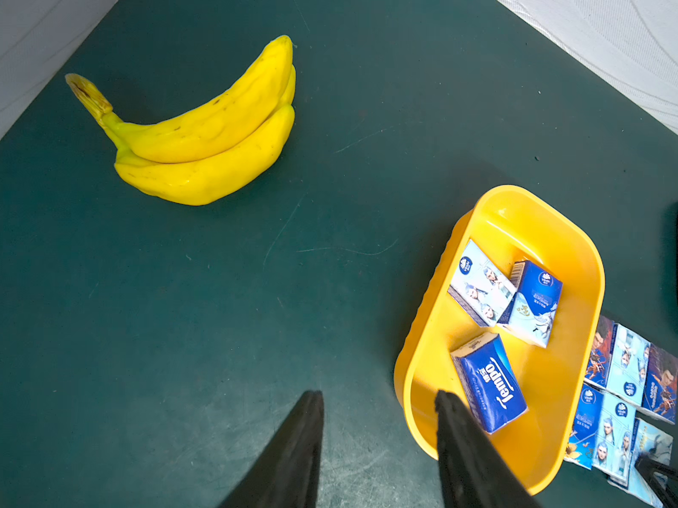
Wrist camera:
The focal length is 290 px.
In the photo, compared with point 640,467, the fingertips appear higher.
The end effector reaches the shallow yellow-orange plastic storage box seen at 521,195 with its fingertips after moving 142 millimetres right, 3 millimetres up and 221 millimetres forward.
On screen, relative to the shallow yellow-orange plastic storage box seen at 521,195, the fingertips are lower.
